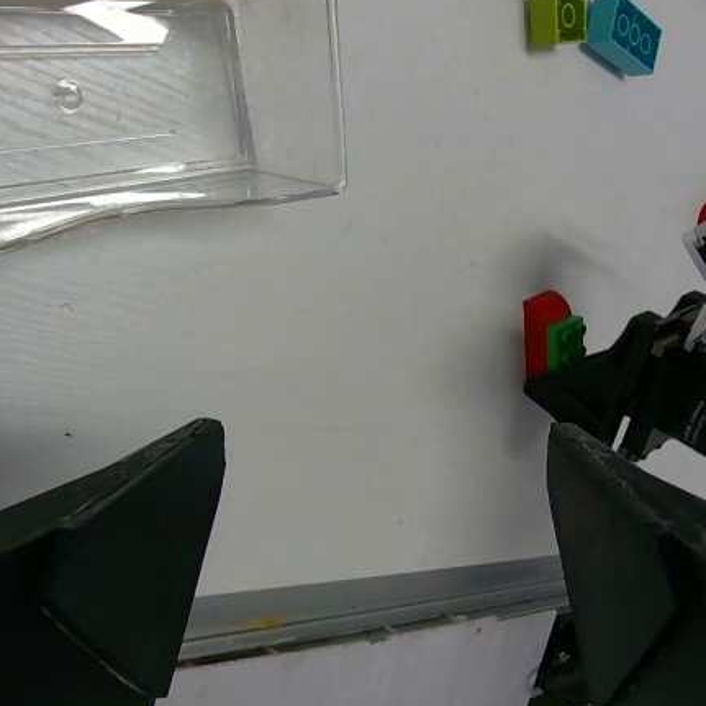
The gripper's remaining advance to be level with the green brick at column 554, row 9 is 0.323 meters.
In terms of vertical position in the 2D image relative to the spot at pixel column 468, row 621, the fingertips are further up.
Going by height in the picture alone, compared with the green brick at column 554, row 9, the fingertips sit lower.
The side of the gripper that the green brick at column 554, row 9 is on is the right.
